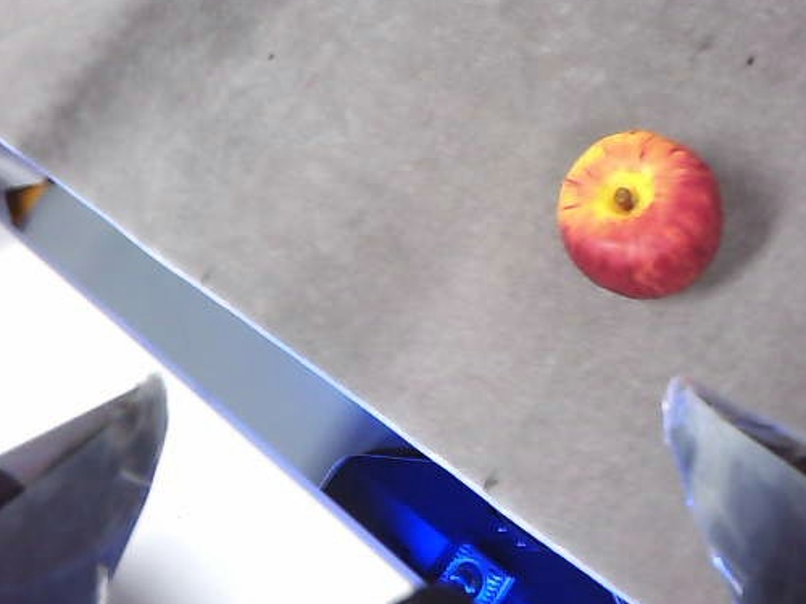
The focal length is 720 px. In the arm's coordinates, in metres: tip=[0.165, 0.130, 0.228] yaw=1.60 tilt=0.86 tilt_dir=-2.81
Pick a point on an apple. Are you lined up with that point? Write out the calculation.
Apple: at (639, 213)
Going straight down, the gripper lands at: (578, 519)
Offset right in the image ≈ 0.043 m
Offset up in the image ≈ 0.114 m
Image right, in the arm's axes = (cos(yaw), sin(yaw)) = (cos(1.60), sin(1.60)) = (-0.029, 1.000)
Image up, in the arm's axes = (-sin(yaw), cos(yaw)) = (-1.000, -0.029)
Move = offset right * image right + offset up * image up = 0.043 * (-0.029, 1.000) + 0.114 * (-1.000, -0.029) = (-0.115, 0.040) m
New position = tip + move = (0.165, 0.130) + (-0.115, 0.040) = (0.050, 0.170) m
Length of the move = sqrt((-0.115)^2 + 0.040^2) = 0.122 m
Lined up (within 0.02 m)? 0.122 >= 0.02, so no
